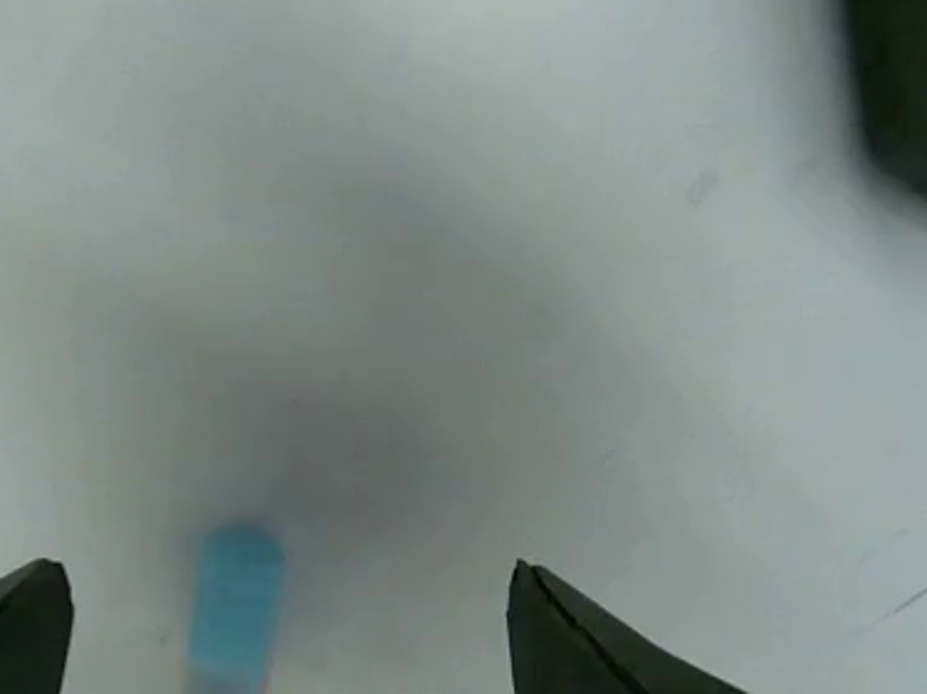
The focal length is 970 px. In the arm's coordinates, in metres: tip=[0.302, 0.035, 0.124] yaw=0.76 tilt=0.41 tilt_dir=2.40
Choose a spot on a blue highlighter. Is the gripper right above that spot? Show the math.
Blue highlighter: at (243, 559)
Spot straight below the gripper: (319, 335)
Error right in the picture: about -0.020 m
Error up in the picture: about -0.061 m
Picture right, in the arm's axes = (cos(yaw), sin(yaw)) = (cos(0.76), sin(0.76)) = (0.725, 0.689)
Picture up, in the arm's axes = (-sin(yaw), cos(yaw)) = (-0.689, 0.725)
Move = error right * picture right + error up * picture up = -0.020 * (0.725, 0.689) + (-0.061) * (-0.689, 0.725) = (0.028, -0.058) m
New position = tip + move = (0.302, 0.035) + (0.028, -0.058) = (0.330, -0.023) m
Distance to move = sqrt(0.028^2 + (-0.058)^2) = 0.064 m
Lined up (within 0.02 m)? 0.064 >= 0.02, so no
